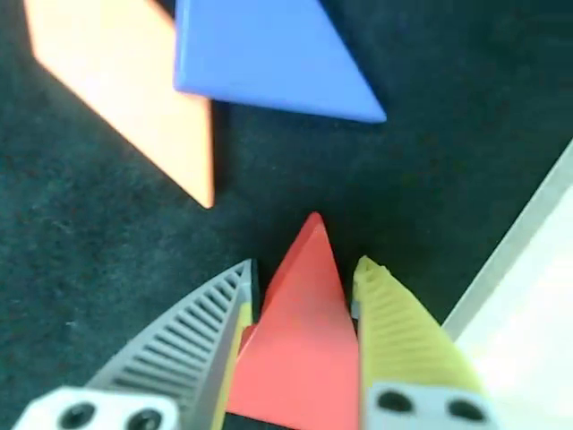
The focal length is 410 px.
Operator: The spot at pixel (369,270) is how far from the camera? Report lengths in cm. A rough figure will do.
Robot: approx. 11 cm
Operator: I need to know which of the blue-violet triangle seen at (269,57) and the red triangle seen at (299,358) is farther from the camera.
Robot: the red triangle
Operator: How far is the spot at pixel (519,325) from where the picture was taken? Report lengths in cm. A rough figure will do.
Robot: approx. 12 cm
Operator: Tell me the distance from the camera to the spot at pixel (483,62). Report lengths in cm. A rough figure will do.
Robot: approx. 9 cm
Operator: Which is closer to where the photo was taken from, the spot at pixel (457,351) or the spot at pixel (186,270)?
Robot: the spot at pixel (457,351)
Operator: How far into the scene is the spot at pixel (432,382), counting from the camera? Report lengths in cm. A rough figure will do.
Robot: approx. 8 cm
Operator: For this image, determine the depth of the spot at pixel (226,90). Report lengths in cm. A rough figure will do.
Robot: approx. 9 cm
Operator: Could you tell me how far apart the red triangle seen at (299,358) and the blue-violet triangle seen at (269,57) really are? Report lengths in cm. A rough figure will do.
Robot: approx. 9 cm
